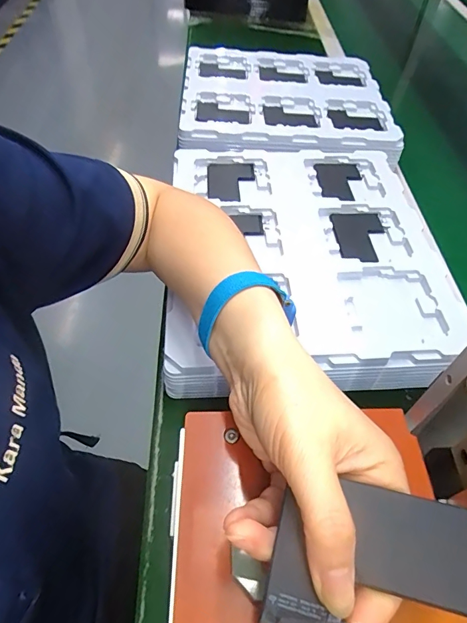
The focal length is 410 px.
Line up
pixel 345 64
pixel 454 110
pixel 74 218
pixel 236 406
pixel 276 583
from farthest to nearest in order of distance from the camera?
pixel 454 110 → pixel 345 64 → pixel 74 218 → pixel 236 406 → pixel 276 583

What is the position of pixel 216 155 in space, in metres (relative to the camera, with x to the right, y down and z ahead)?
(-0.022, -0.200, 0.531)

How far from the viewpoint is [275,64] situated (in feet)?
2.281

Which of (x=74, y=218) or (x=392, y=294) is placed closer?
(x=74, y=218)

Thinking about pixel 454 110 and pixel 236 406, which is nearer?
pixel 236 406

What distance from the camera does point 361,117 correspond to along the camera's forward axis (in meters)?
0.616

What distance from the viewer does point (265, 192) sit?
500 millimetres

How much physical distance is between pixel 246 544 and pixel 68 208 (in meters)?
0.230

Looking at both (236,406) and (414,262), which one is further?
(414,262)

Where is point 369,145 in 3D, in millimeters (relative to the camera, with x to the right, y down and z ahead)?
(189, -229, 562)

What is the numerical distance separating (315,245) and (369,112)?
1.088 feet

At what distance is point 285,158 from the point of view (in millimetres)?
532

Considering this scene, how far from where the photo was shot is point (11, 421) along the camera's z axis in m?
0.213

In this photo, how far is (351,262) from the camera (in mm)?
413

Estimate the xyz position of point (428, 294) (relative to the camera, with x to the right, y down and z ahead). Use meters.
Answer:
(0.191, -0.017, 0.398)

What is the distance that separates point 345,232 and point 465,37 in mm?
1112

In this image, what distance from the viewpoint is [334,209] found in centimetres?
47.0

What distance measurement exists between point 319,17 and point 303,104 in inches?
21.75

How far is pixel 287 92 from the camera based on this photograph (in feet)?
2.127

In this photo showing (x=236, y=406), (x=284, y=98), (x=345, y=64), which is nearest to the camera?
(x=236, y=406)

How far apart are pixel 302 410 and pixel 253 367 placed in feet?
0.114

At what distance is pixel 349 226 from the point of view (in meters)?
0.468

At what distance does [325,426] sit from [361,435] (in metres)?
0.020
